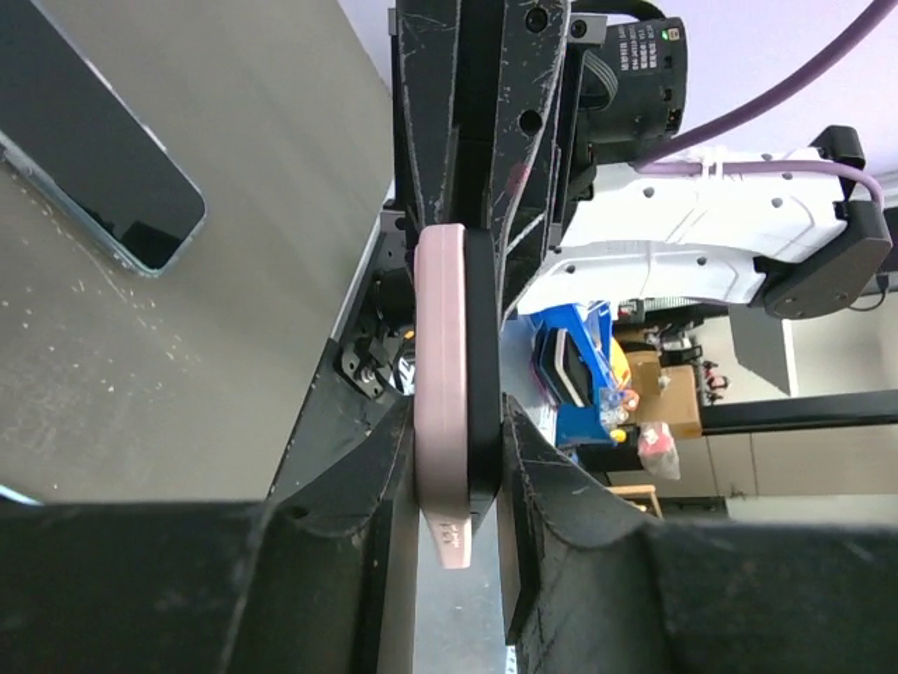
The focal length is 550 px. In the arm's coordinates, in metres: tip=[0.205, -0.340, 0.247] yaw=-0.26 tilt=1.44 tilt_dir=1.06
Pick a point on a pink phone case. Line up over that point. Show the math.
Pink phone case: pixel (441, 350)
Where the gripper would land: (18, 475)
Error right in the picture ≈ -0.030 m, ignoring height (the point only appears right of the landing spot because of the viewpoint)
Error up in the picture ≈ 0.003 m
Picture right, in the arm's axes = (cos(yaw), sin(yaw)) = (cos(-0.26), sin(-0.26)) = (0.966, -0.257)
Picture up, in the arm's axes = (-sin(yaw), cos(yaw)) = (0.257, 0.966)
Move = error right · picture right + error up · picture up = -0.030 · (0.966, -0.257) + 0.003 · (0.257, 0.966) = (-0.028, 0.011) m
Target = tip + move = (0.205, -0.340) + (-0.028, 0.011) = (0.177, -0.329) m
Distance to move = √((-0.028)² + 0.011²) = 0.030 m
Lined up before the move (within 0.02 m)? 0.030 ≥ 0.02, so no
